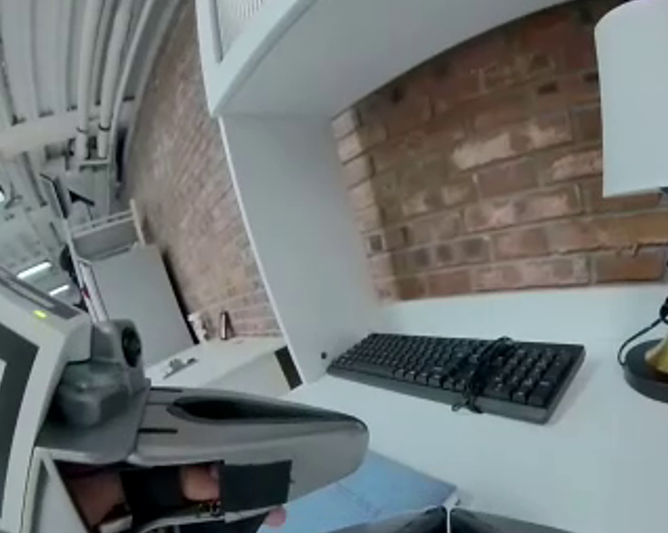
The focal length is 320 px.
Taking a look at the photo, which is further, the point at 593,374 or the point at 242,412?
the point at 593,374

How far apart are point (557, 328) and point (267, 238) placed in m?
0.510

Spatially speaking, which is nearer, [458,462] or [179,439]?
[179,439]

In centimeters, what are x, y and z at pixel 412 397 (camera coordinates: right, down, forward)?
(9.8, 17.2, 38.8)

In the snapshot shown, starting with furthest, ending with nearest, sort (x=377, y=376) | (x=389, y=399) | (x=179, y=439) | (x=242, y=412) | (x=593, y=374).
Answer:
(x=377, y=376) → (x=389, y=399) → (x=593, y=374) → (x=242, y=412) → (x=179, y=439)

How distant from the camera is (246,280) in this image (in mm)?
1458

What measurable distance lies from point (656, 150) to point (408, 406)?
379mm

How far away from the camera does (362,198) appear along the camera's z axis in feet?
2.617

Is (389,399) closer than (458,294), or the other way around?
(389,399)

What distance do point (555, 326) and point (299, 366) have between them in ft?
1.497

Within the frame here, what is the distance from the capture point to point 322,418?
137 millimetres

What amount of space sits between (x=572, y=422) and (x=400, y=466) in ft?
0.570

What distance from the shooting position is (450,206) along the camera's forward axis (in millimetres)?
609

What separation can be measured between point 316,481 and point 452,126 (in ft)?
2.017

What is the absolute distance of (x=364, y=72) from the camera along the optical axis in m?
0.550

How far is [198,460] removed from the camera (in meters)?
0.096

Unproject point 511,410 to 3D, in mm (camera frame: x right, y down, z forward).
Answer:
(172, 140, 259)

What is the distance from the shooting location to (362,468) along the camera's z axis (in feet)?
0.861

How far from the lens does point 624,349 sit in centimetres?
28.7

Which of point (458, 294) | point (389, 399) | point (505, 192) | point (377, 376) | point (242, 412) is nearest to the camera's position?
point (242, 412)

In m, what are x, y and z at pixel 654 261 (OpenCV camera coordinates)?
(0.458, -0.043, 0.324)

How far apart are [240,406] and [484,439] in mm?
231

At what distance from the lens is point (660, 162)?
6.40 inches
